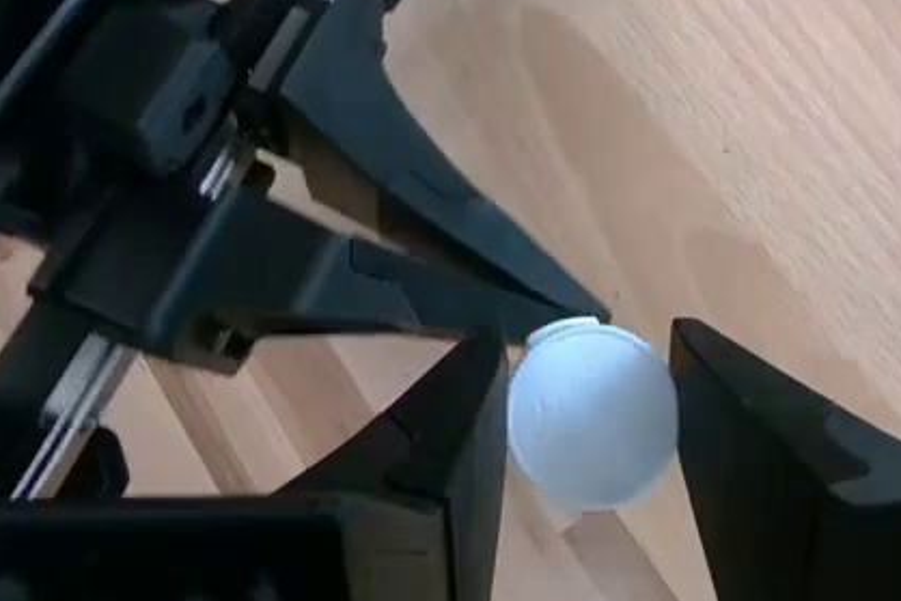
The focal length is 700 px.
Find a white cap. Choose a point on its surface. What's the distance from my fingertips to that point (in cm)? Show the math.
Where the fingertips would meet: pixel (597, 350), depth ≈ 10.9 cm
White cap: pixel (591, 408), depth ≈ 9.6 cm
Ahead = object depth - fingertip depth = 9.6 - 10.9 = -1.3 cm
Right of the fingertips ≈ -0.2 cm
Down from the fingertips ≈ 0.6 cm
Straight-line distance = sqrt(ahead^2 + right^2 + down^2) = sqrt((-1.3)^2 + (-0.2)^2 + 0.6^2) = 1.4 cm
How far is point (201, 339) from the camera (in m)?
0.11
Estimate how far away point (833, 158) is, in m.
0.21
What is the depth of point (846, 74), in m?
0.21
